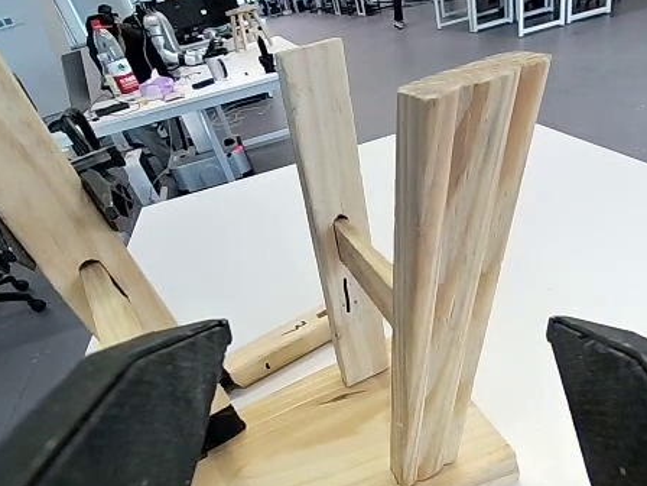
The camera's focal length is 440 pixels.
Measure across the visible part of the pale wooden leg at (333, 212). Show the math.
Physical size ≈ 3.2 cm
Edges: (308, 217), (364, 208)
Size in the image = √((364 − 308)² + (217 − 208)²) = 57 px
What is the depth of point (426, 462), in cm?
24.6
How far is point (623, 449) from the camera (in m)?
0.07
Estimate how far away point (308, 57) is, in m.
0.20
